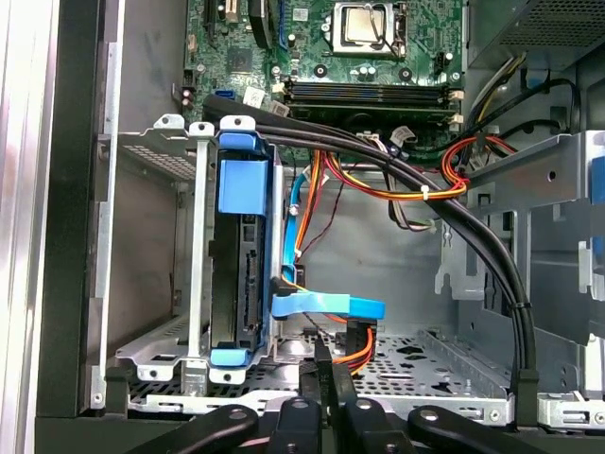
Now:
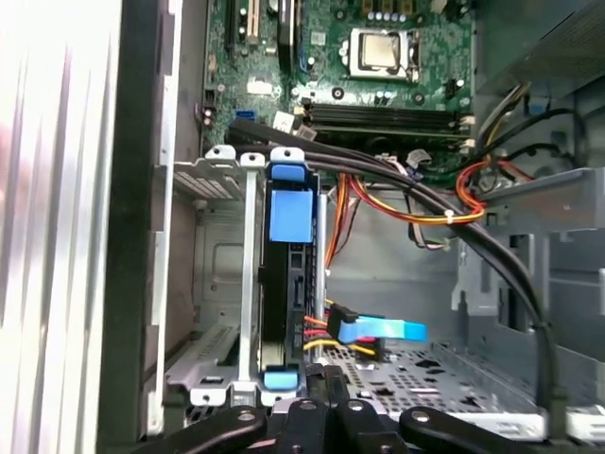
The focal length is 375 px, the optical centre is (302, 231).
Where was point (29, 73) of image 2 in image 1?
[15, 58]
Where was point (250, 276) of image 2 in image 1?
[201, 250]
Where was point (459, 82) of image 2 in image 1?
[448, 55]
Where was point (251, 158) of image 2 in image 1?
[201, 127]
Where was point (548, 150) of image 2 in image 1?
[547, 127]
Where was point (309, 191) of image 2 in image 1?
[263, 161]
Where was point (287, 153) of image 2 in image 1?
[238, 122]
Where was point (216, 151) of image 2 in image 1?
[165, 121]
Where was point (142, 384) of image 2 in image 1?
[84, 357]
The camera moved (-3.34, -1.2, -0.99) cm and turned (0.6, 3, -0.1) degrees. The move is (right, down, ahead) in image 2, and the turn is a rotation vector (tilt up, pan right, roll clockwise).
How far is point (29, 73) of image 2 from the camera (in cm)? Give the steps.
Match in image 1: (15, 58)
Lens distortion: small
Corrected for the turn = (15, 58) rotated by (-0.6, -3, 0.1) degrees = (-16, 55)
Parallax in x = -16 - 29 = -45 px
Pixels from centre = -16 - 302 = -318 px
Depth = (focal length * move right - pixels from centre * move ahead) / parallax = (375 * (-3.34) - (-318) * (-0.99)) / (-45) = (-1252.5 - 314.82) / (-45) = -1567.32 / (-45) = 34.8 cm
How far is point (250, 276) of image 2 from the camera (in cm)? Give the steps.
Match in image 1: (201, 250)
Lens distortion: small
Corrected for the turn = (201, 250) rotated by (-0.6, -3, 0.1) degrees = (180, 254)
Parallax in x = 180 - 250 = -70 px
Pixels from centre = 180 - 302 = -122 px
Depth = (focal length * move right - pixels from centre * move ahead) / parallax = (375 * (-3.34) - (-122) * (-0.99)) / (-70) = (-1252.5 - 120.78) / (-70) = -1373.28 / (-70) = 19.6 cm
